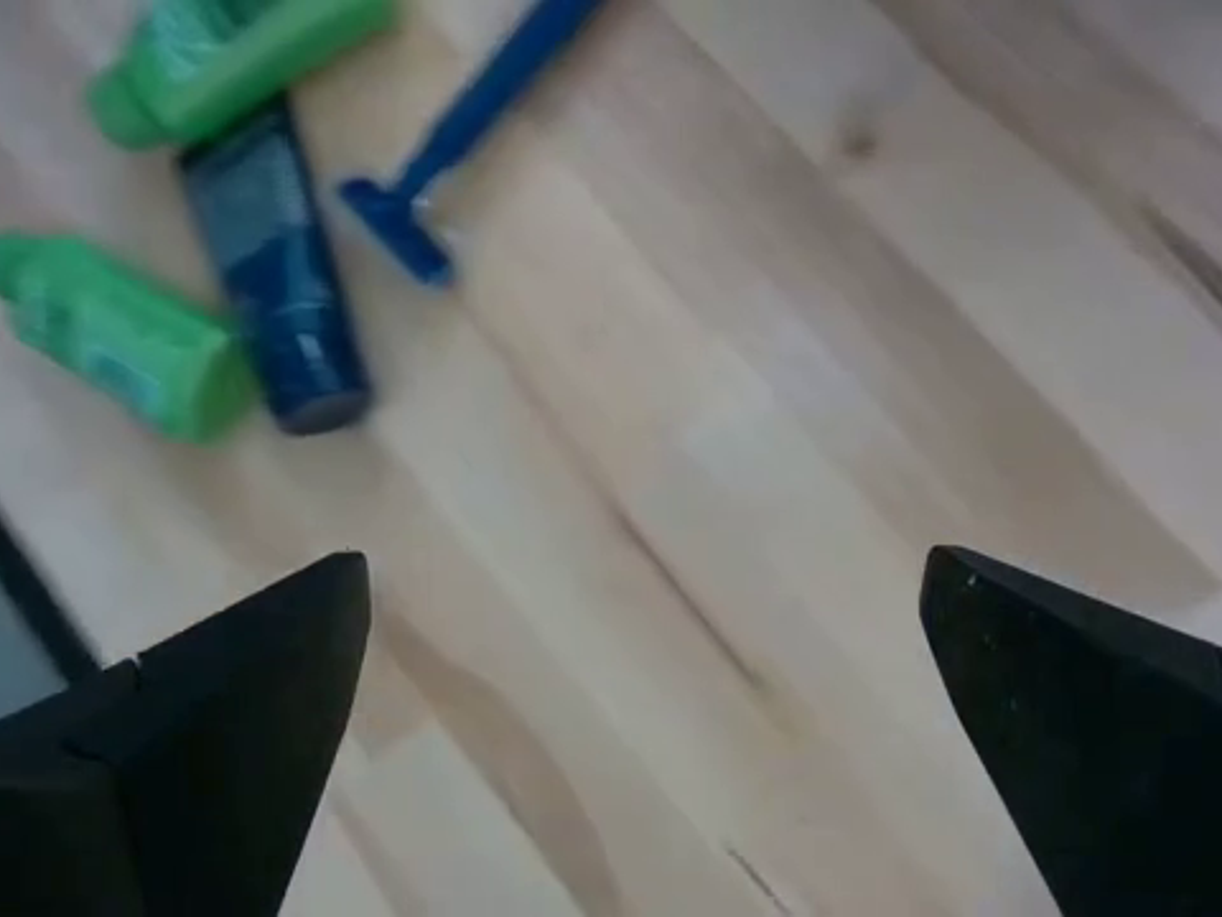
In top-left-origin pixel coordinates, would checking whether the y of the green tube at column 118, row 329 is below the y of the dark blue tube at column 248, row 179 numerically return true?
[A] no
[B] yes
A
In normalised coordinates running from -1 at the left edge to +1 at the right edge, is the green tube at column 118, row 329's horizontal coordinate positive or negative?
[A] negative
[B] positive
A
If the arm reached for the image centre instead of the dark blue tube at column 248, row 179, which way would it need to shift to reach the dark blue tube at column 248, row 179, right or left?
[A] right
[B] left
B
